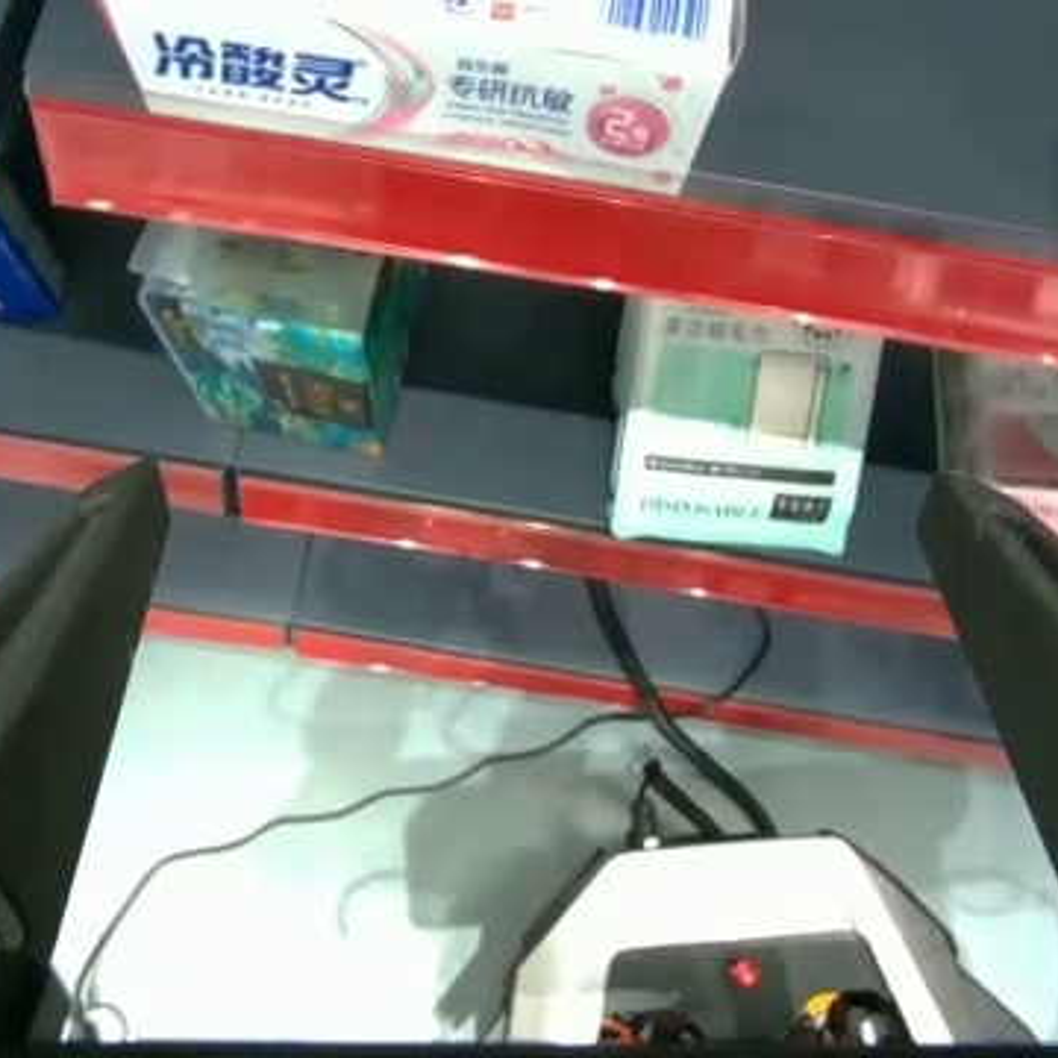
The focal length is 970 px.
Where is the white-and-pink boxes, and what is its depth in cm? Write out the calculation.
Location: (424, 74)
Opposite edges: (142, 98), (718, 98)
Size in pixels = 718 - 142 = 576 px
Real size ~ 19.0 cm
Distance from the camera = focal length * real size / size in pixels = 970 * 19.0 / 576 = 32.0 cm
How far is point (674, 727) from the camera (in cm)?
112.2
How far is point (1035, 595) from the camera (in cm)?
10.5
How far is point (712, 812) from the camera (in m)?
1.16
